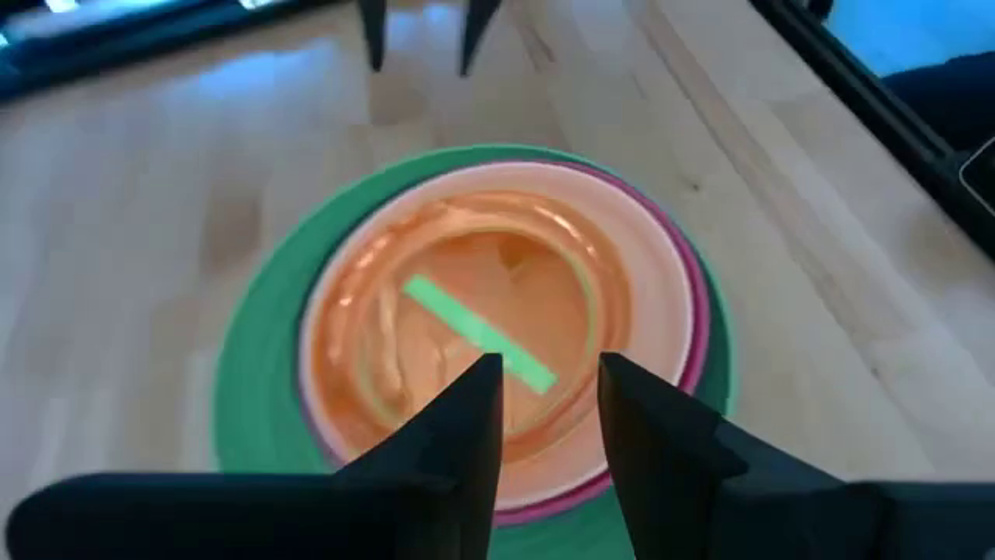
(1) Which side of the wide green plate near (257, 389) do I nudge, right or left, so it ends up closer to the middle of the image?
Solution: Left.
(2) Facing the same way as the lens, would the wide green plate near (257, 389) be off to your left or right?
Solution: Left.
